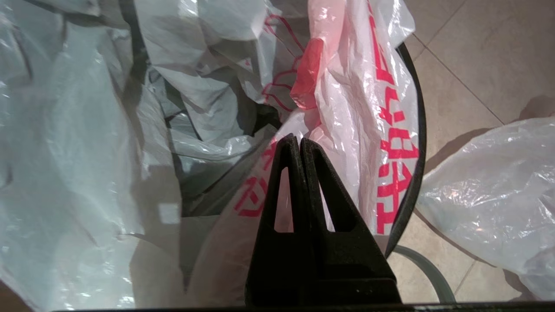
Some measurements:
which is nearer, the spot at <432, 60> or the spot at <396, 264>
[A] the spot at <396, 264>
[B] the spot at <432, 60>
A
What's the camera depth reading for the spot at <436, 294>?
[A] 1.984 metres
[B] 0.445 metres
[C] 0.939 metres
B
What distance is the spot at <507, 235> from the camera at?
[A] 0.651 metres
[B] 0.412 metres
B
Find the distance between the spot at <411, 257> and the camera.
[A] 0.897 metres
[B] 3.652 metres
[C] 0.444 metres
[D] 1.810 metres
C
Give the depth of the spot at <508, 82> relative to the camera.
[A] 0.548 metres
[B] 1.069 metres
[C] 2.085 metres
A
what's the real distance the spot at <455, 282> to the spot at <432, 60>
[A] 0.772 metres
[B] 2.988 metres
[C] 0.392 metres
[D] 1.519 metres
C
